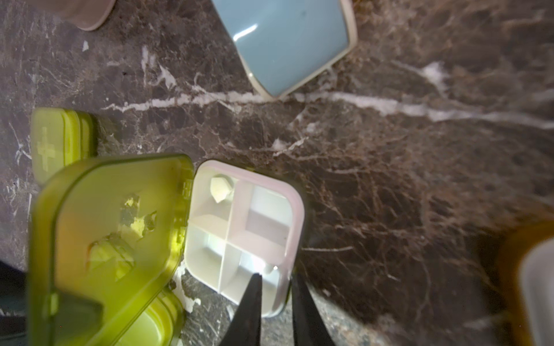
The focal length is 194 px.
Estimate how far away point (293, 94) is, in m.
0.101
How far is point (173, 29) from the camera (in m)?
0.132
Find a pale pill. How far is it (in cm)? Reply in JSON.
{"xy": [219, 189], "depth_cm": 10.6}
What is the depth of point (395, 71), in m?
0.083
